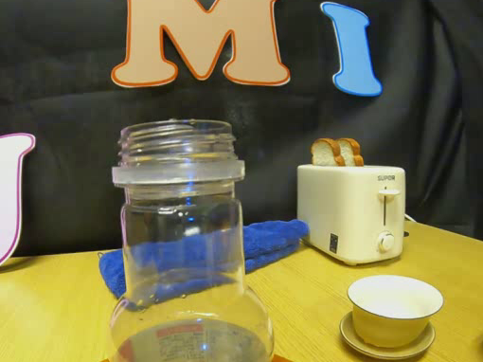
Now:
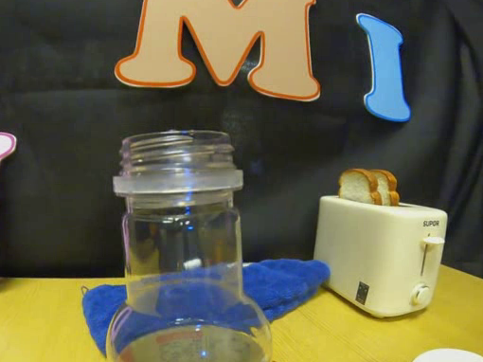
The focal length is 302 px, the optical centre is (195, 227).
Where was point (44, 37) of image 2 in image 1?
[48, 52]
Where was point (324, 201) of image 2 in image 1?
[300, 169]
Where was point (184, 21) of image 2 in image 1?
[163, 28]
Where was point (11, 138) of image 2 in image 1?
[31, 137]
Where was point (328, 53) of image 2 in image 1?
[296, 41]
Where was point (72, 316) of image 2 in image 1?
[89, 281]
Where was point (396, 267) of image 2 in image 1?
[360, 218]
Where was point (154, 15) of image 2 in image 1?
[138, 26]
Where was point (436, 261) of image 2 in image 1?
[398, 211]
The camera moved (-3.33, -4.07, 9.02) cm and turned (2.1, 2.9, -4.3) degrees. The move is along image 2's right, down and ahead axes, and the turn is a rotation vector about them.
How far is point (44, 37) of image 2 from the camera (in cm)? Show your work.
In image 1: (48, 52)
Lens distortion: too large to triangulate
Depth by eye ~ 34.5 cm
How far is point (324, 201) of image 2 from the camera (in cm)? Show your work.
In image 1: (300, 169)
Lens distortion: too large to triangulate
Depth by eye ~ 47.7 cm
